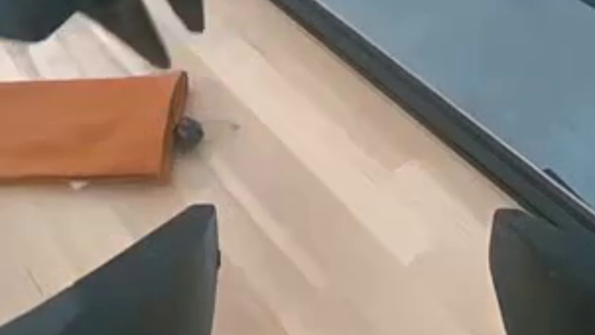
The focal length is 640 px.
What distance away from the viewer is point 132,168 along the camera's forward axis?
50.0 centimetres

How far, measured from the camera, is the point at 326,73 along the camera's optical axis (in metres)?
0.570

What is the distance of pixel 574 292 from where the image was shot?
0.078 meters

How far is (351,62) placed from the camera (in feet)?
1.868

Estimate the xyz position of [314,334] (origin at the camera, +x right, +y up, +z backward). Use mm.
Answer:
(11, -109, -423)

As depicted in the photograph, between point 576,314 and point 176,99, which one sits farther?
point 176,99

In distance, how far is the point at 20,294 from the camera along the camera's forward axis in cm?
45.7

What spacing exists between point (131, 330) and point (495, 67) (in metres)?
1.820

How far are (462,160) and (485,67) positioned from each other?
4.465 feet

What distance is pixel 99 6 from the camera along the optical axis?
313 millimetres

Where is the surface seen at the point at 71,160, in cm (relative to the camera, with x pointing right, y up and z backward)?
(-18.4, 0.6, -51.8)

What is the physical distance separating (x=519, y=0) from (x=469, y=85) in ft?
1.355

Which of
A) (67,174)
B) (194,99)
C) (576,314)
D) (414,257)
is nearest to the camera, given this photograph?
(576,314)

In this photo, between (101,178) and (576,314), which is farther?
(101,178)

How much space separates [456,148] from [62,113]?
0.338 m

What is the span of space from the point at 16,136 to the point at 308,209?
26.2 cm

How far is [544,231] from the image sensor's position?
3.65 inches

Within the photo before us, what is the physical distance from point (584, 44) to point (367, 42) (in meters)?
1.464

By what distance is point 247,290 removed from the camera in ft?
1.462

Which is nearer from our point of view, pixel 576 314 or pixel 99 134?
pixel 576 314

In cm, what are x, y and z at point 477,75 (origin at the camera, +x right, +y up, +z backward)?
(49.9, 25.5, -175.3)

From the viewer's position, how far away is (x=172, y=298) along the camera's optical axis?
7.9 centimetres

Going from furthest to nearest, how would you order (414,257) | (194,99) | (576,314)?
(194,99) → (414,257) → (576,314)
